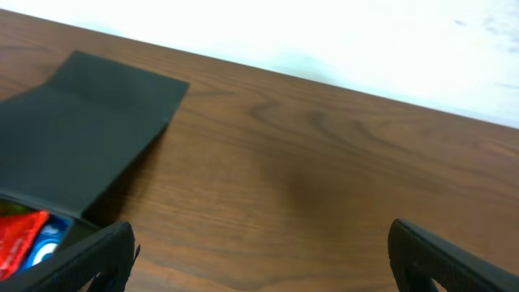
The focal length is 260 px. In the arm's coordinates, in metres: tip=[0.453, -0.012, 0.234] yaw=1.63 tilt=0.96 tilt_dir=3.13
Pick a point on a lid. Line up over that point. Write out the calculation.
Lid: pixel (79, 124)
Where the gripper would land: (235, 280)
Offset right in the picture ≈ -0.218 m
Offset up in the picture ≈ 0.180 m
Picture right, in the arm's axes = (cos(yaw), sin(yaw)) = (cos(1.63), sin(1.63)) = (-0.059, 0.998)
Picture up, in the arm's axes = (-sin(yaw), cos(yaw)) = (-0.998, -0.059)
Move = offset right · picture right + offset up · picture up = -0.218 · (-0.059, 0.998) + 0.180 · (-0.998, -0.059) = (-0.167, -0.228) m
Goal = tip + move = (0.453, -0.012) + (-0.167, -0.228) = (0.286, -0.240) m
Length of the move = √((-0.167)² + (-0.228)²) = 0.283 m
Lined up already (within 0.02 m)? 0.283 ≥ 0.02, so no
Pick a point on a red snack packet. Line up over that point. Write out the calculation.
Red snack packet: pixel (20, 226)
Where the gripper would land: (235, 280)
Offset right in the picture ≈ -0.216 m
Offset up in the picture ≈ 0.041 m
Picture right, in the arm's axes = (cos(yaw), sin(yaw)) = (cos(1.63), sin(1.63)) = (-0.059, 0.998)
Picture up, in the arm's axes = (-sin(yaw), cos(yaw)) = (-0.998, -0.059)
Move = offset right · picture right + offset up · picture up = -0.216 · (-0.059, 0.998) + 0.041 · (-0.998, -0.059) = (-0.028, -0.218) m
Goal = tip + move = (0.453, -0.012) + (-0.028, -0.218) = (0.425, -0.230) m
Length of the move = √((-0.028)² + (-0.218)²) = 0.220 m
Lined up already (within 0.02 m)? 0.220 ≥ 0.02, so no
